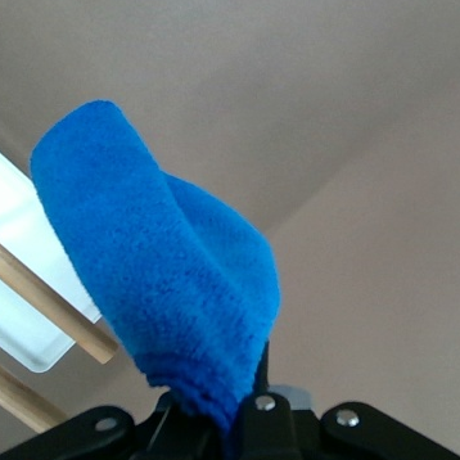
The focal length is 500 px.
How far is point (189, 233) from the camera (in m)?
0.132
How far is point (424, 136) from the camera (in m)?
0.488
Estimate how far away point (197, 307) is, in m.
0.123
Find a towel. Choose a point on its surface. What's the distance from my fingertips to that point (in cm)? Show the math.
Where the fingertips would meet: at (242, 364), depth: about 16.4 cm
Towel: at (174, 267), depth: about 12.5 cm
Forward = object depth - fingertip depth = 12.5 - 16.4 = -3.9 cm
Right of the fingertips: about -1.5 cm
Down from the fingertips: about -3.9 cm
Distance = sqrt(forward^2 + right^2 + down^2) = sqrt((-3.9)^2 + (-1.5)^2 + (-3.9)^2) = 5.7 cm
